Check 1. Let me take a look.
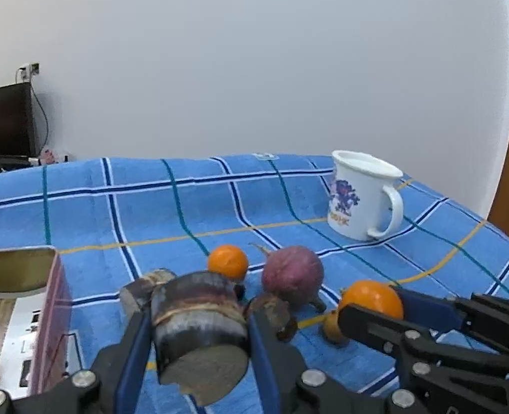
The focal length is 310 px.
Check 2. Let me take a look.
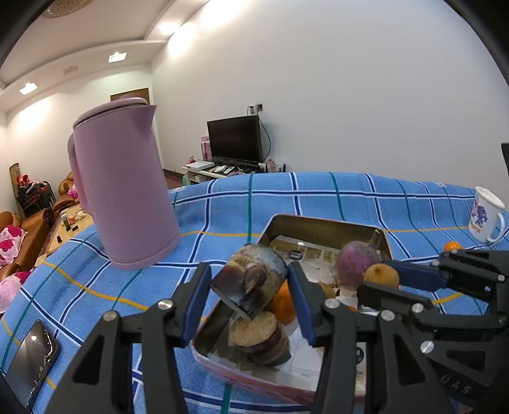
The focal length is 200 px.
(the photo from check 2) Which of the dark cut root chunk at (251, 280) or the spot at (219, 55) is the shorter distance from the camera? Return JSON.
{"estimate": "dark cut root chunk at (251, 280)"}
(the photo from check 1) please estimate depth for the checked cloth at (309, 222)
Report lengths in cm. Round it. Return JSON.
{"estimate_cm": 41}
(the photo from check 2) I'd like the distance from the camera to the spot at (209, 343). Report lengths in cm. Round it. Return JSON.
{"estimate_cm": 13}
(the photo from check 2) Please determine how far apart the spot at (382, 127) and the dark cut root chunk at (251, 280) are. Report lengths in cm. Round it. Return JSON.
{"estimate_cm": 137}
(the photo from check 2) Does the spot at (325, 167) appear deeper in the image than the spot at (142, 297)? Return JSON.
{"estimate": true}
